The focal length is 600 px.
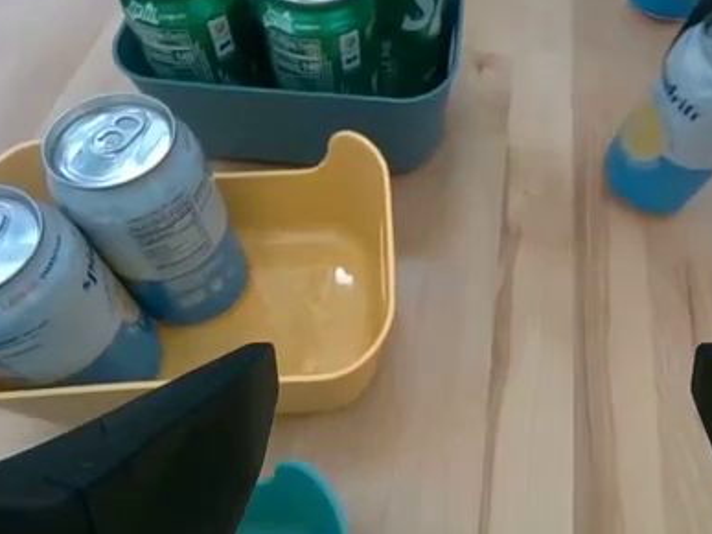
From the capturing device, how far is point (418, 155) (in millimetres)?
399

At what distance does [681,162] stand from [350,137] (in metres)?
0.194

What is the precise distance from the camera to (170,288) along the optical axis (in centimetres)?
31.3

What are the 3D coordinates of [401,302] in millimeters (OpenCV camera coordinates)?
(29, 22, 361)

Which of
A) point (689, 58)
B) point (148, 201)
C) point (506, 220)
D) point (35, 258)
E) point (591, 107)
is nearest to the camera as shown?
point (35, 258)

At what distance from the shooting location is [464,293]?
36.0cm

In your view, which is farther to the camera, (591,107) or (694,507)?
(591,107)

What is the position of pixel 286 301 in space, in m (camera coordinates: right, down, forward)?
(-0.040, 0.020, 0.363)

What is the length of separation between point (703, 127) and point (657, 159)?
0.037 m

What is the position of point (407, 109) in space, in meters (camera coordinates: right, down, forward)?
(0.031, -0.092, 0.350)

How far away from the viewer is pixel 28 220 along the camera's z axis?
25.2 centimetres

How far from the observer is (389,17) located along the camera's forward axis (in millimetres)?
359

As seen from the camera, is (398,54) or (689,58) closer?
(689,58)

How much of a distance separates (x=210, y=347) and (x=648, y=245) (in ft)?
0.914

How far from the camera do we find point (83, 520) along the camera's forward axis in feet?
0.204

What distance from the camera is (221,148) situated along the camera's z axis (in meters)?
0.400

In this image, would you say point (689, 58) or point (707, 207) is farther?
point (707, 207)

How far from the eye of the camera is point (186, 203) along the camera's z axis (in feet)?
0.919

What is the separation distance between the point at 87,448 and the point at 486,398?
0.277 m

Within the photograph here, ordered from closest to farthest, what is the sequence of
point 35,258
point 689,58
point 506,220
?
point 35,258
point 689,58
point 506,220

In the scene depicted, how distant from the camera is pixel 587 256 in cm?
36.8

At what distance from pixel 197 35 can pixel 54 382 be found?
0.625ft

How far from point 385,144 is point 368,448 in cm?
18.7
